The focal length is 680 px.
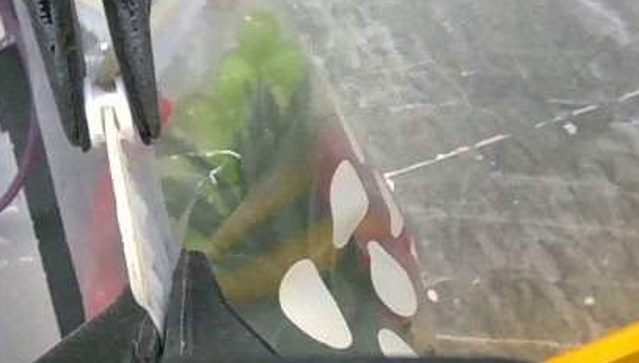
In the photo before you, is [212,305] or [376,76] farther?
[376,76]

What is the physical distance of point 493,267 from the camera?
0.467 m

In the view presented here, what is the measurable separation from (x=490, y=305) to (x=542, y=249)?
0.049m

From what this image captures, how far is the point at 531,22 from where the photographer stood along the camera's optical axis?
492mm

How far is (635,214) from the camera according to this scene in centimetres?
47.0

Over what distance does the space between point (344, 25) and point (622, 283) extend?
0.247 meters

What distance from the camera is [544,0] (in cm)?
49.4

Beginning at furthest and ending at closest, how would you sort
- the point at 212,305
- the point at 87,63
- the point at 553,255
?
the point at 553,255 > the point at 87,63 > the point at 212,305

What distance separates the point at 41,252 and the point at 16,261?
21 millimetres

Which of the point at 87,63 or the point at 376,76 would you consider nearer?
the point at 87,63

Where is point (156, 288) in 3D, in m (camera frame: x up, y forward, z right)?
(-0.018, 0.111, -0.027)

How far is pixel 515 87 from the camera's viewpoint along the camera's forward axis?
1.592 feet

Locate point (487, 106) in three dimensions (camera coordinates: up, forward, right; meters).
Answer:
(0.051, 0.484, 0.111)

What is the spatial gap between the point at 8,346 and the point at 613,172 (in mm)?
428

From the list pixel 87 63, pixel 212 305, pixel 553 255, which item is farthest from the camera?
pixel 553 255

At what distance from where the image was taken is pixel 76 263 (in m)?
0.469

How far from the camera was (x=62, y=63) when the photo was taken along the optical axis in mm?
134

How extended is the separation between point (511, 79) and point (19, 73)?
0.358m

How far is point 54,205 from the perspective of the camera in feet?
1.568

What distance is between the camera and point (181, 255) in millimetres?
133

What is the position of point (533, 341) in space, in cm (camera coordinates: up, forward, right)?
(-10.1, 45.9, 13.2)

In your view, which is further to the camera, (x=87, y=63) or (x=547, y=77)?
(x=547, y=77)

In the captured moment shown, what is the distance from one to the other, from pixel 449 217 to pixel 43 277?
0.288 metres
